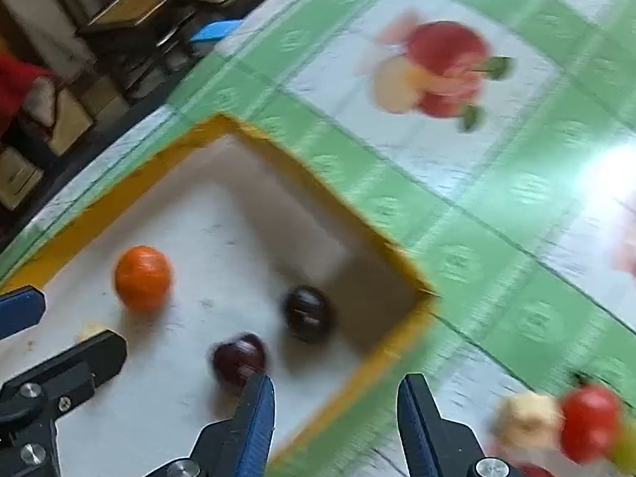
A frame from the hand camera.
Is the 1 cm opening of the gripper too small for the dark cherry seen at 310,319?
yes
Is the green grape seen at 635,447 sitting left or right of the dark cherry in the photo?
right
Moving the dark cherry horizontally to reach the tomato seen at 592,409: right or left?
right
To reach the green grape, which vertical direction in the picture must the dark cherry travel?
down
